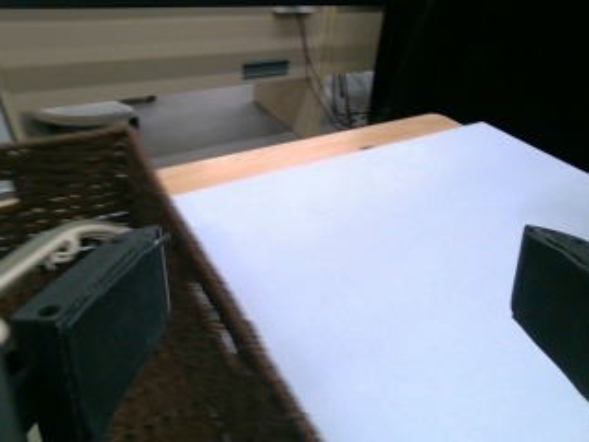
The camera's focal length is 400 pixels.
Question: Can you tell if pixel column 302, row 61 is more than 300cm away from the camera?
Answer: No

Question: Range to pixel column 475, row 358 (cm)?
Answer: The camera is 32.1cm from pixel column 475, row 358.

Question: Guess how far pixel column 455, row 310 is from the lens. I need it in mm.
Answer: Approximately 360mm.

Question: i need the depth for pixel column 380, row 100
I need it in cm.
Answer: Its depth is about 161.3cm.

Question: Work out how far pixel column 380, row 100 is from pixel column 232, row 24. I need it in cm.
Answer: It comes to 63.4cm.

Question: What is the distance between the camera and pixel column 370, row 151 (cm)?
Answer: Looks like 59.4cm.

